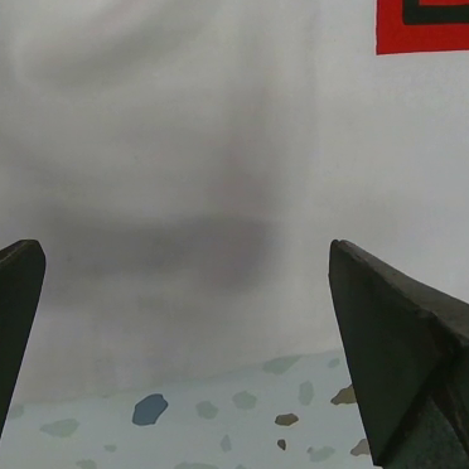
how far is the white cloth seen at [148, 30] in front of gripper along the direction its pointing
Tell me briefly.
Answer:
Approx. 0.066 metres.
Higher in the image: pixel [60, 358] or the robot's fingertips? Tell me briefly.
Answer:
In the image, the robot's fingertips appear higher than pixel [60, 358].
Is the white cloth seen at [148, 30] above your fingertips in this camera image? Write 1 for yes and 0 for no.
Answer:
1.
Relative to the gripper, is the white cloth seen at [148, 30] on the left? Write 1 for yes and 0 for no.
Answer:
1
